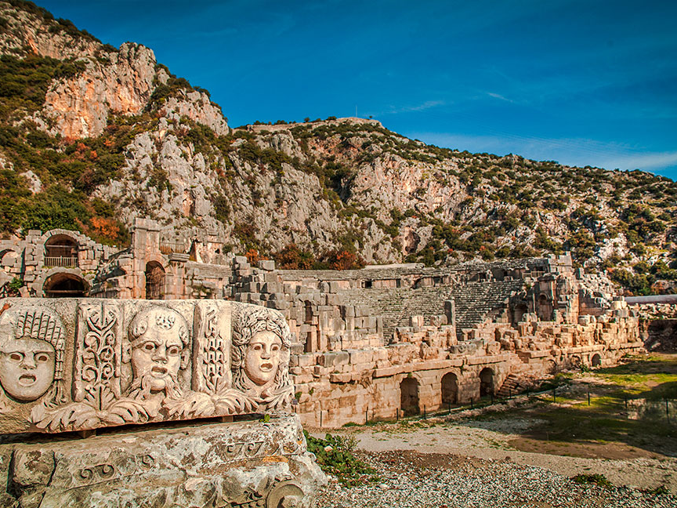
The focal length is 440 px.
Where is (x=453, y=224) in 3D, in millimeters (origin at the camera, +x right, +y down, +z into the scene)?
(16642, -4267, 63625)

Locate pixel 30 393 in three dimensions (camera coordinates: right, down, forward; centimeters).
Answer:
(-266, 121, 375)

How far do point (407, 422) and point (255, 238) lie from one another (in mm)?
39128

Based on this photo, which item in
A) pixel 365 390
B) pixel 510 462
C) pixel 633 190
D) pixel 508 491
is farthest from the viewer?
pixel 633 190

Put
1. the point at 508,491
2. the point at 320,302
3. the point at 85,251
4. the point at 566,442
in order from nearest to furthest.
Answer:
the point at 508,491, the point at 566,442, the point at 320,302, the point at 85,251

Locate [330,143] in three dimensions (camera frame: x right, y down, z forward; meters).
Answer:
(-1.44, -19.19, 75.68)

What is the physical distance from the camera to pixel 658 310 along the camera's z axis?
977 inches

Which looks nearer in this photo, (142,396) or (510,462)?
(142,396)

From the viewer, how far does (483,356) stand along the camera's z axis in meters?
13.8

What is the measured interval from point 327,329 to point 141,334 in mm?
8906

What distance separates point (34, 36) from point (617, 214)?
240ft

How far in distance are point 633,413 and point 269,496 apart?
10.2m

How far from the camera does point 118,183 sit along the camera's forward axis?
3873 cm

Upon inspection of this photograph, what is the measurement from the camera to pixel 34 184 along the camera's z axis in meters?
34.1

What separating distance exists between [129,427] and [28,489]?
917 millimetres

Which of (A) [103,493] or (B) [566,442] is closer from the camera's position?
(A) [103,493]

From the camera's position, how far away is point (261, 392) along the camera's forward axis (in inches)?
183

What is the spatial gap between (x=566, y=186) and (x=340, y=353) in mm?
66563

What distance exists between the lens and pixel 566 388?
43.8 feet

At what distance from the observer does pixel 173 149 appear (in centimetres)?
4338

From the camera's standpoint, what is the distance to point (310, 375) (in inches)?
394

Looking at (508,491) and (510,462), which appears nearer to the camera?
(508,491)

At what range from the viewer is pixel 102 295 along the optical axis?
17118mm
